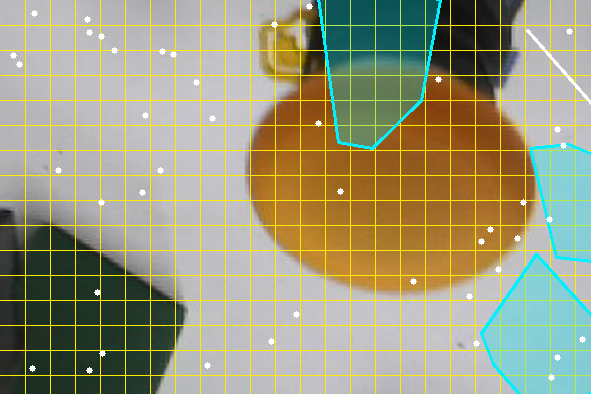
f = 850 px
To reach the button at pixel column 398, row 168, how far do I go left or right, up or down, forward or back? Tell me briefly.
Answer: That's 0.8cm to the right, 2.9cm up and 1.2cm back.
